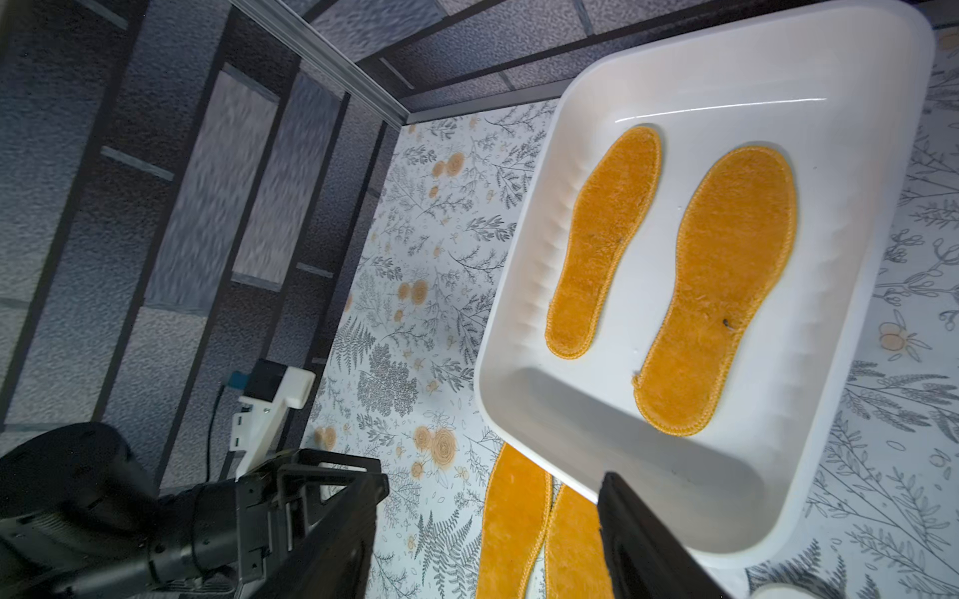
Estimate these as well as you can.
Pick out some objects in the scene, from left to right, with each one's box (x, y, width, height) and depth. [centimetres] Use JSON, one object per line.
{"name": "white plastic tray", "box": [476, 0, 458, 568], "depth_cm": 24.9}
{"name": "orange shoe insole", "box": [476, 444, 76, 155], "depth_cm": 34.6}
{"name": "orange shoe insole", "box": [544, 485, 69, 114], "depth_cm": 30.1}
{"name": "orange shoe insole", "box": [545, 126, 116, 233], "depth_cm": 35.1}
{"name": "orange shoe insole", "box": [633, 146, 164, 290], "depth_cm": 27.8}

